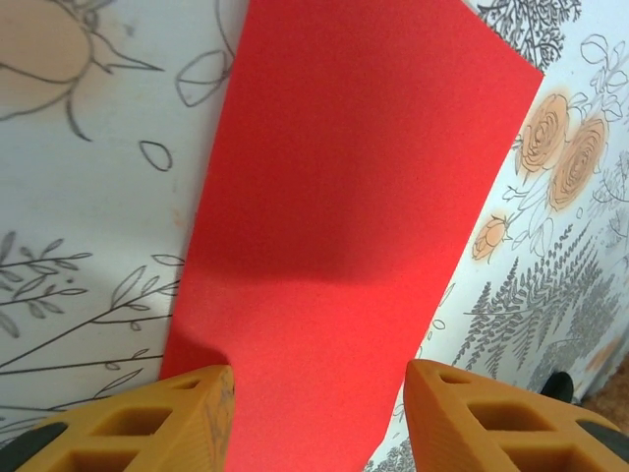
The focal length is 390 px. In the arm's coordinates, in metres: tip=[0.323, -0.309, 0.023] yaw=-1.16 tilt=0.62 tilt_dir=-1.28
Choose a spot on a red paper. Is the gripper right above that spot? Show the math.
Red paper: at (371, 117)
Spot straight below the gripper: (291, 351)
Error right in the picture ≈ 0.023 m
Error up in the picture ≈ 0.058 m
Picture right, in the arm's axes = (cos(yaw), sin(yaw)) = (cos(-1.16), sin(-1.16)) = (0.399, -0.917)
Picture up, in the arm's axes = (-sin(yaw), cos(yaw)) = (0.917, 0.399)
Move = error right × picture right + error up × picture up = 0.023 × (0.399, -0.917) + 0.058 × (0.917, 0.399) = (0.062, 0.002) m
Target = tip + move = (0.323, -0.309) + (0.062, 0.002) = (0.385, -0.307) m
Length of the move = √(0.062² + 0.002²) = 0.062 m
Lined up (within 0.02 m)? 0.062 ≥ 0.02, so no
